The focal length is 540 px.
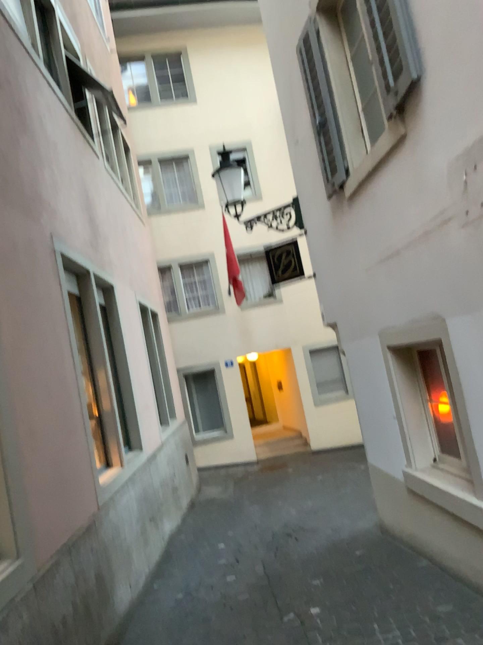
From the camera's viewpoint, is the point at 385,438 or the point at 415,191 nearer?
the point at 415,191

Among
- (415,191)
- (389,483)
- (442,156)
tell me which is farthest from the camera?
(389,483)

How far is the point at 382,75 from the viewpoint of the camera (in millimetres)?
3518

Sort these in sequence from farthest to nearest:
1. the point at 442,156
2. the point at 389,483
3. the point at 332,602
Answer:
the point at 389,483
the point at 332,602
the point at 442,156

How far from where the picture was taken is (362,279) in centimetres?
482

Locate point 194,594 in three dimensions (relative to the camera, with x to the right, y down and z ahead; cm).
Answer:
(-39, 233, 451)

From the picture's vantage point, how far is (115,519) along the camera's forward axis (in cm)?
466

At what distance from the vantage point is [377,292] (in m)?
4.47

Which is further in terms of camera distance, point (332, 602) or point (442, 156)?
point (332, 602)

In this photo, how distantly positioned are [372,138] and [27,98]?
2.95 meters

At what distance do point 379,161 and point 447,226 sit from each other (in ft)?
3.42

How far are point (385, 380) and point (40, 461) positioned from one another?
9.35 feet

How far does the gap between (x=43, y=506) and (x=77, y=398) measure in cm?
133

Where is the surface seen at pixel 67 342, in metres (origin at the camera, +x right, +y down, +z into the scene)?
(-1.44, 0.23, 4.48)

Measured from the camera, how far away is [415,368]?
14.4 ft

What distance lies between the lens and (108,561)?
4250 millimetres

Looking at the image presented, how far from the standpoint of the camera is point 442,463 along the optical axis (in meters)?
4.12

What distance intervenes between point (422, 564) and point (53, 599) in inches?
107

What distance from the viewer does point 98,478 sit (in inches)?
185

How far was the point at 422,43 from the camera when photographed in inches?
119

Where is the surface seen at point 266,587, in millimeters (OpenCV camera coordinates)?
(214, 2203, 4375)

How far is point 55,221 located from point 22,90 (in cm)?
109
